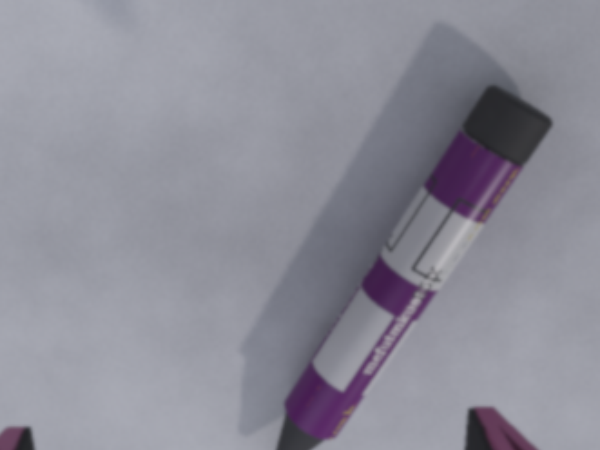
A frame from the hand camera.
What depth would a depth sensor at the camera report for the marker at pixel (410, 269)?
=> Around 0.196 metres
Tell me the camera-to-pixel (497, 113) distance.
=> Around 0.184 metres
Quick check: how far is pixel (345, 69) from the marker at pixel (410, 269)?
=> Around 0.051 metres
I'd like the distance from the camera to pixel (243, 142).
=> Around 0.199 metres
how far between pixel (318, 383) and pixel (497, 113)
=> Around 0.083 metres
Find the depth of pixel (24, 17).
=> Around 0.184 metres
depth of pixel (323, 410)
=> Around 0.211 metres
